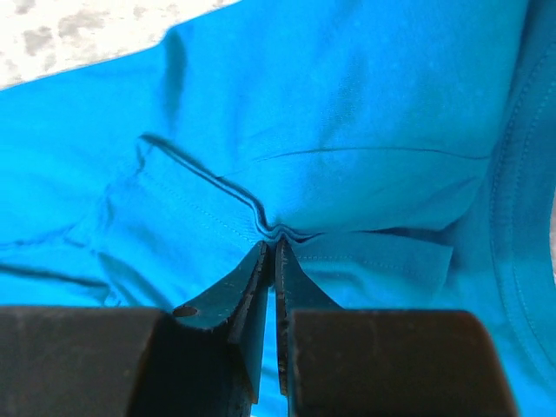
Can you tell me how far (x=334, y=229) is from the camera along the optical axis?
0.155m

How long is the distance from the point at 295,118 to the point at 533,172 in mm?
96

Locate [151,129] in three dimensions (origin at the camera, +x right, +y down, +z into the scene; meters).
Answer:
(-0.067, -0.039, 0.172)

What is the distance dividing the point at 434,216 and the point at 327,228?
46 mm

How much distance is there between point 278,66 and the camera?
0.142 meters

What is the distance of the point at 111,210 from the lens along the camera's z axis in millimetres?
197

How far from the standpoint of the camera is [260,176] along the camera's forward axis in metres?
0.159

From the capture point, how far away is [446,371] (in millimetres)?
30

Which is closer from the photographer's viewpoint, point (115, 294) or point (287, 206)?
point (287, 206)

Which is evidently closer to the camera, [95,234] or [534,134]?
[534,134]

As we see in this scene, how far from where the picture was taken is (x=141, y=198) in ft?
0.617

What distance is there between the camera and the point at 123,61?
0.164 meters

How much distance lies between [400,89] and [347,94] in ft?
0.065

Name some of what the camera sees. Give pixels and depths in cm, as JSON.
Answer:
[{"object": "teal cloth", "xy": [347, 104], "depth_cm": 13.5}]

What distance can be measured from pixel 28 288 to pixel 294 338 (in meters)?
0.287

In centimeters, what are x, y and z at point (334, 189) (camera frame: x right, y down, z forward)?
(2.1, -0.7, 14.6)

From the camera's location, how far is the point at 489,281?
0.150 metres

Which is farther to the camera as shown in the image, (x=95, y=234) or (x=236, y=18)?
(x=95, y=234)
